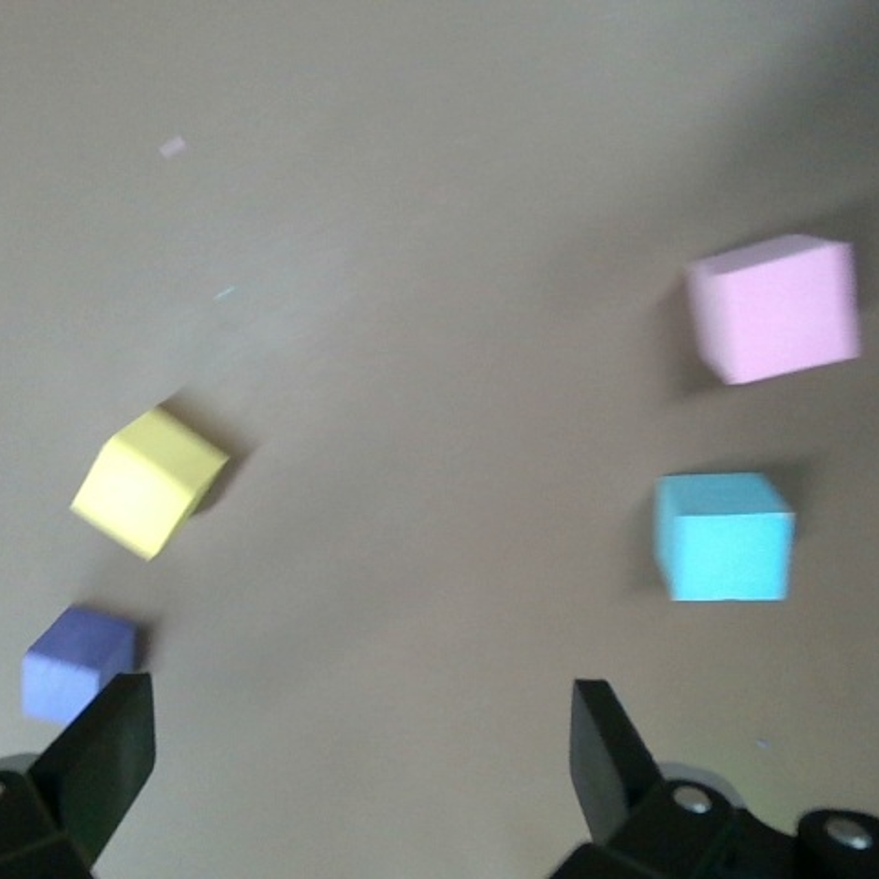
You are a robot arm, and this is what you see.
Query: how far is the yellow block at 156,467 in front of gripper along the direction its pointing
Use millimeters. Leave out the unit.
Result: 287
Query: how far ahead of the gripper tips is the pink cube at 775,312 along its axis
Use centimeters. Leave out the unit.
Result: 20.9
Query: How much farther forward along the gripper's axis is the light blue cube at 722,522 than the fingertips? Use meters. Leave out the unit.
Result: 0.248
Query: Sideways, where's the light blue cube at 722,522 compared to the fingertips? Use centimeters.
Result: right: 19.2
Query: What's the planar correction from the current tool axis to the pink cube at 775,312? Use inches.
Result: right: 7.8, then up: 4.5
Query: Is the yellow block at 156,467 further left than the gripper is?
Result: yes
